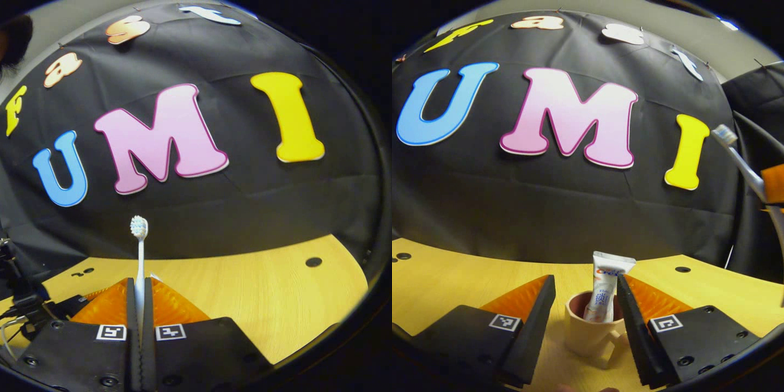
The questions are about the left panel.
Question: What depth would a depth sensor at the camera report for point (x=51, y=233)?
A: 0.398 m
B: 0.660 m
Answer: B

Question: Is it point (x=170, y=252) or point (x=278, y=182) that's farther from the camera?
A: point (x=170, y=252)
B: point (x=278, y=182)
Answer: A

Question: Please report how much more distance separates the camera from point (x=153, y=193) than from point (x=169, y=115).
A: 0.078 m
B: 0.153 m
C: 0.304 m
D: 0.039 m
Answer: A

Question: I want to know how far point (x=16, y=173) is from the camera.
A: 1.208 m
B: 0.260 m
C: 0.560 m
D: 0.121 m
Answer: C

Question: Between point (x=120, y=226) and point (x=51, y=233), what's the distance?
A: 0.216 m
B: 0.474 m
Answer: B

Question: Calculate the distance from point (x=153, y=193) to point (x=278, y=182).
A: 0.762 m
B: 0.186 m
C: 1.542 m
D: 0.377 m
Answer: D

Question: Along the viewing direction, how far away is point (x=120, y=226)?
A: 1.038 m
B: 0.599 m
Answer: B

